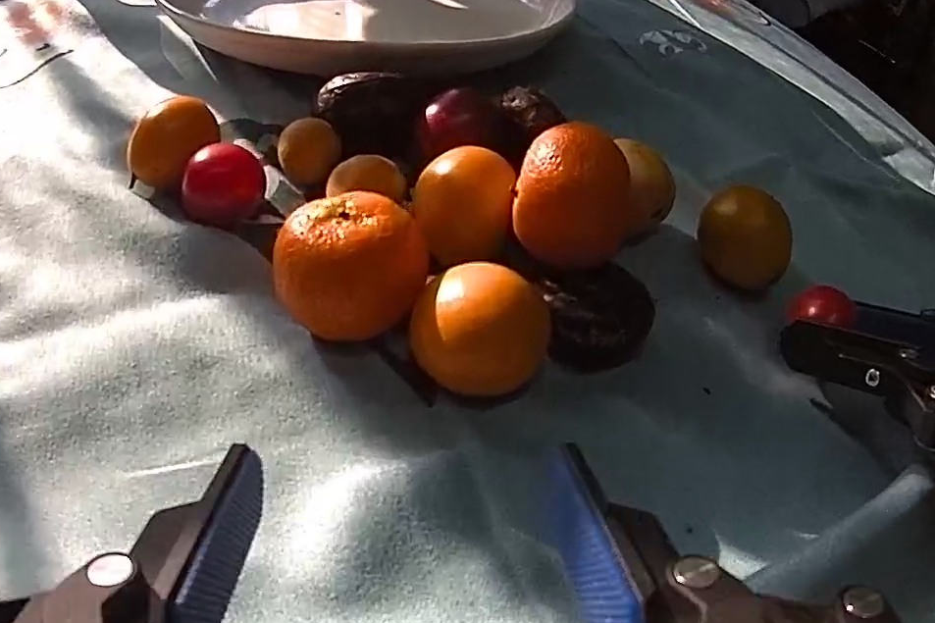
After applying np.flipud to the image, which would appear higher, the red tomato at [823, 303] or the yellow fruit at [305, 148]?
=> the red tomato
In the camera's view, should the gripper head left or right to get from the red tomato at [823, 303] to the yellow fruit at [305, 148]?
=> left
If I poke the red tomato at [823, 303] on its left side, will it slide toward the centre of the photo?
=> no
